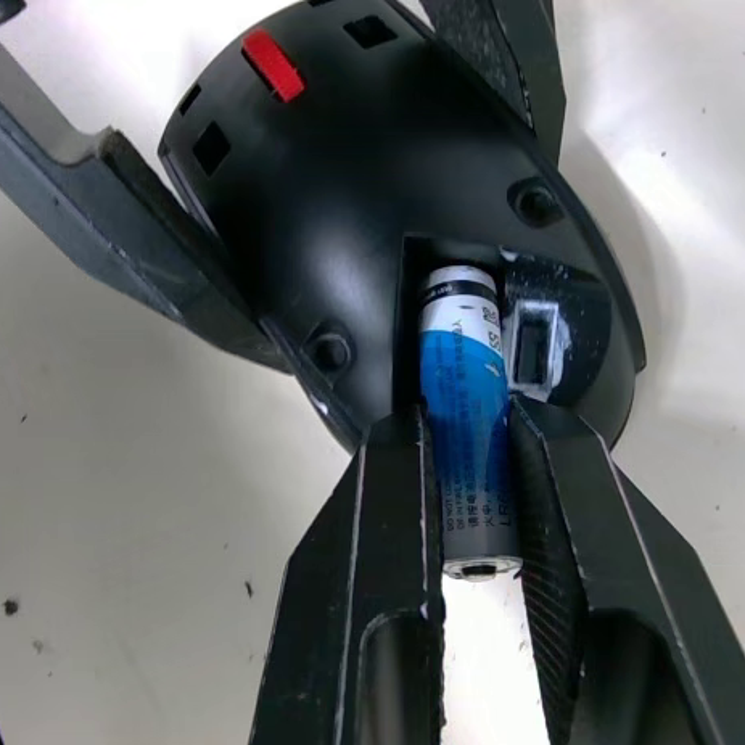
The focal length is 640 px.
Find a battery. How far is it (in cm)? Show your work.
Position in the image: (462, 370)
Endpoints: (449, 268), (489, 576)
Size in the image = √((489 − 449)² + (576 − 268)²) = 311 px
Physical size ≈ 4.8 cm
Depth = focal length × physical size ÷ size in the image = 640 × 4.8 ÷ 311 = 9.9 cm
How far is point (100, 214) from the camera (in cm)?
8.9
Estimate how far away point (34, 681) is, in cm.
12.6
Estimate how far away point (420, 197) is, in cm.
10.1
